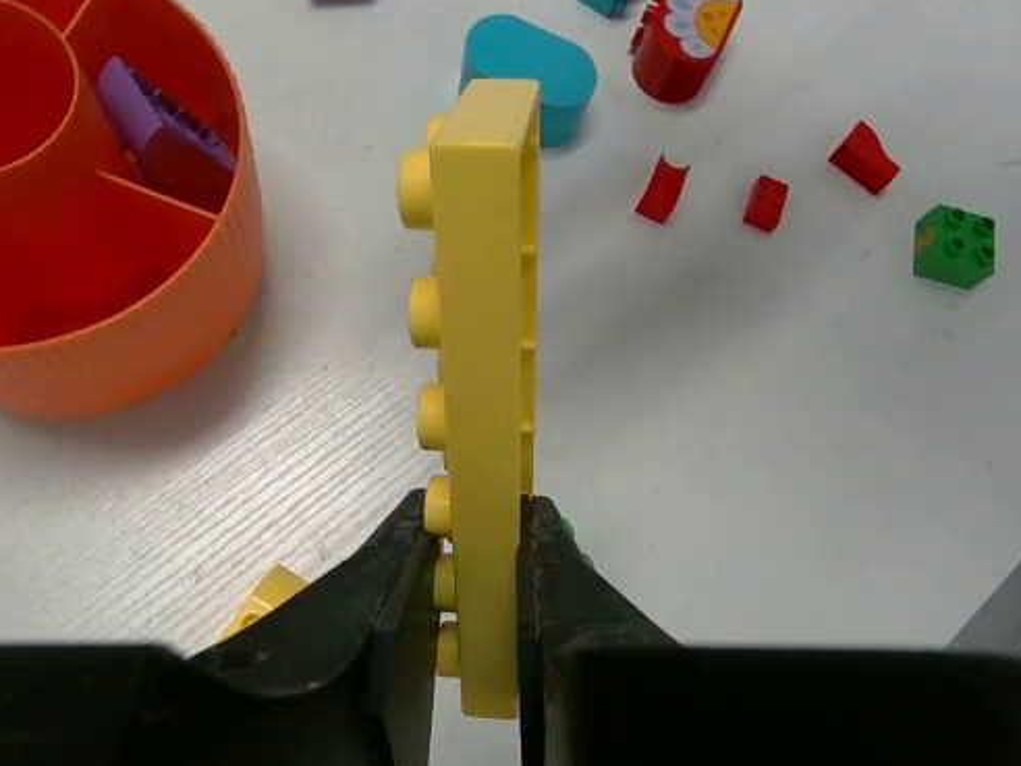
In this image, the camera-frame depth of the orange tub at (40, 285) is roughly 0.287 meters.
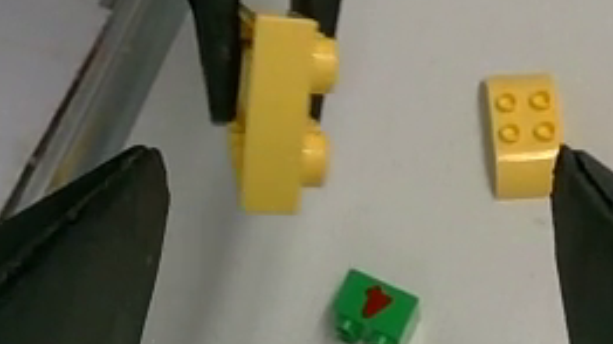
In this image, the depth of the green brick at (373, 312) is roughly 0.370 meters.
